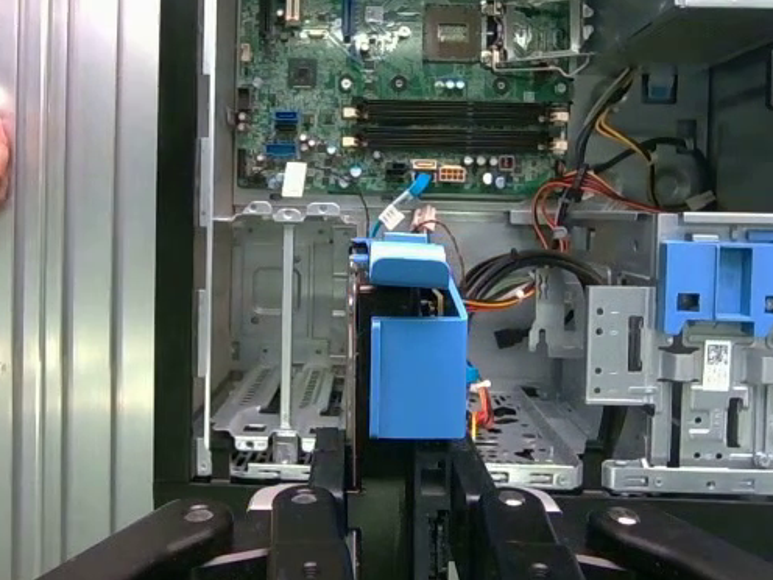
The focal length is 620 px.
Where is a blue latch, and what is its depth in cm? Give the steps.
Position in the image: (761, 282)
Edge pixels: (744, 324), (748, 235)
Span in the image = sqrt((748 - 744)**2 + (324 - 235)**2) = 89 px
True span ~ 4.4 cm
Depth = focal length * true span / span in the image = 620 * 4.4 / 89 = 30.7 cm
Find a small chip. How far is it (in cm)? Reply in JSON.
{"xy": [303, 70], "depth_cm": 45.1}
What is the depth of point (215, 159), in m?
0.313
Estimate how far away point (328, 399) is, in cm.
37.9
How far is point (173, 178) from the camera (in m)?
0.302
